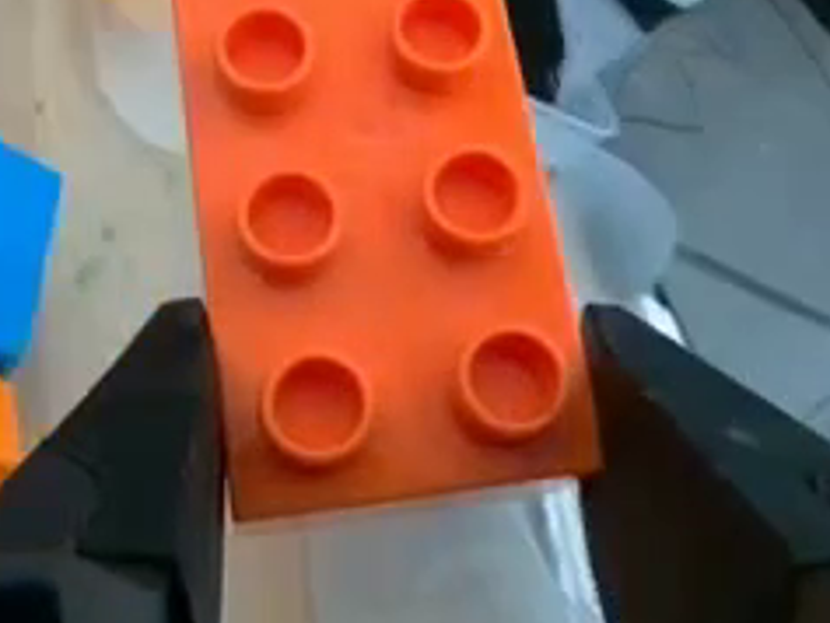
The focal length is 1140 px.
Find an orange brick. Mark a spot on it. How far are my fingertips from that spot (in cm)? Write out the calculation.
Where the fingertips would meet: pixel (400, 355), depth ≈ 10.9 cm
Orange brick: pixel (390, 292), depth ≈ 10.1 cm
Ahead = object depth − fingertip depth = 10.1 − 10.9 = -0.8 cm
Right of the fingertips ≈ -0.2 cm
Down from the fingertips ≈ -0.7 cm
Total distance = √(ahead² + right² + down²) = √((-0.8)² + (-0.2)² + (-0.7)²) = 1.1 cm
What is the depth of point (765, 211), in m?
3.625
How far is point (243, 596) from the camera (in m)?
0.294
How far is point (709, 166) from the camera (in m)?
3.590
